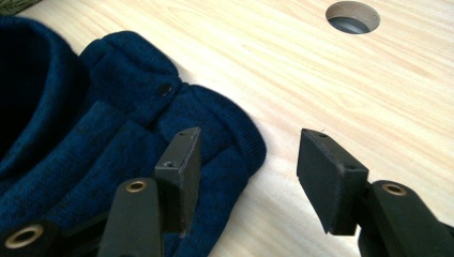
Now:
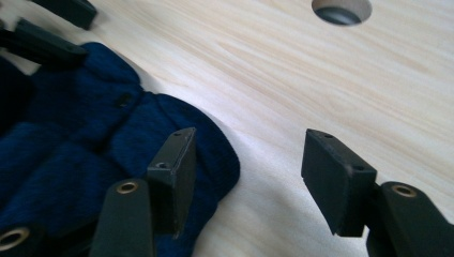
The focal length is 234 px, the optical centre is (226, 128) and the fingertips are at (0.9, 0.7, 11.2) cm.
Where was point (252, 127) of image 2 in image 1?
[273, 118]
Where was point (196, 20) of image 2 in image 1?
[222, 25]
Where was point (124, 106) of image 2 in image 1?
[165, 95]
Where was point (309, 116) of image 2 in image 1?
[324, 110]
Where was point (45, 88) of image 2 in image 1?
[96, 74]
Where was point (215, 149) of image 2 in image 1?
[247, 134]
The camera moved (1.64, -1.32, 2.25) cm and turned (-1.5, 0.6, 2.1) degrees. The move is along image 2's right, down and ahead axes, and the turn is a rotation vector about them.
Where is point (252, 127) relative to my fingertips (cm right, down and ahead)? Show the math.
Match in image 1: (273, 118)
Lens distortion: small
Without the rotation = (273, 118) rotated by (1.5, -0.6, -2.1) degrees = (270, 110)
Shift in x = 270 − 252 = 18 px
Pixels from centre = 270 − 226 = 44 px
Depth = (focal length × move right − pixels from centre × move ahead) ÷ shift = (234 × 1.64 − 44 × 2.25) ÷ 18 = (383.76 − 99) ÷ 18 = 284.76 ÷ 18 = 15.8 cm
Right of the camera = (x − centre x) × depth ÷ focal length = (252 − 226) × 15.8 ÷ 234 = 1.8 cm
Down from the camera = (y − centre y) × depth ÷ focal length = (127 − 128) × 15.8 ÷ 234 = -0.1 cm
Offset = (right, down, depth) − fingertips = (1.8, -0.1, 15.8) − (0.9, 0.7, 11.2) = (0.9, -0.8, 4.6) cm
Between the fingers? no
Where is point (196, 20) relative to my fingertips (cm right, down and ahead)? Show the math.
Match in image 1: (222, 25)
Lens distortion: small
Without the rotation = (222, 25) rotated by (1.5, -0.6, -2.1) degrees = (216, 18)
Shift in x = 216 − 196 = 20 px
Pixels from centre = 216 − 226 = -10 px
Depth = (focal length × move right − pixels from centre × move ahead) ÷ shift = (234 × 1.64 − (-10) × 2.25) ÷ 20 = (383.76 − (-22.5)) ÷ 20 = 406.26 ÷ 20 = 20.3 cm
Right of the camera = (x − centre x) × depth ÷ focal length = (196 − 226) × 20.3 ÷ 234 = -2.6 cm
Down from the camera = (y − centre y) × depth ÷ focal length = (20 − 128) × 20.3 ÷ 234 = -9.4 cm
Offset = (right, down, depth) − fingertips = (-2.6, -9.4, 20.3) − (0.9, 0.7, 11.2) = (-3.5, -10.1, 9.1) cm
Between the fingers? no
